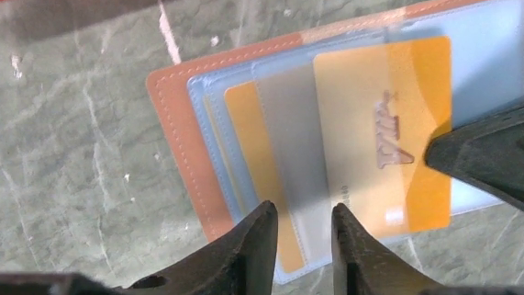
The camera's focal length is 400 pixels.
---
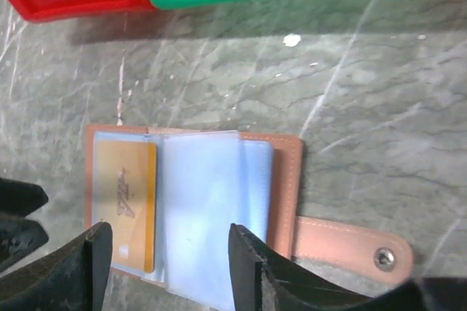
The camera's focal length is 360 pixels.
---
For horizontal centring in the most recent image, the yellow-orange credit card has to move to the right.
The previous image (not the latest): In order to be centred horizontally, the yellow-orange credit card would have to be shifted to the left.
